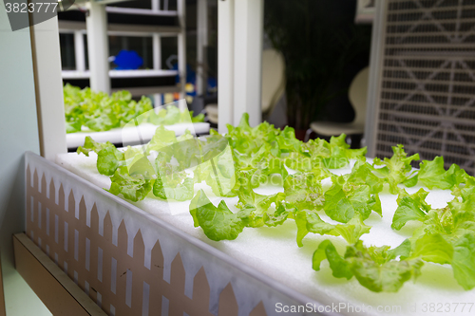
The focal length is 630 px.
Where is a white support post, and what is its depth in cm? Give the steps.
Location: (48, 86)
Edges: (45, 22), (54, 158)
Size in the image = sqrt((54 - 45)^2 + (158 - 22)^2) = 136 px
Physical size ≈ 39.3 cm
Depth = focal length * physical size / size in the image = 630 * 39.3 / 136 = 182.1 cm
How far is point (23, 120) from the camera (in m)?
1.794
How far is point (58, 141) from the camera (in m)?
1.842
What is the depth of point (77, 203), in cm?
154.7
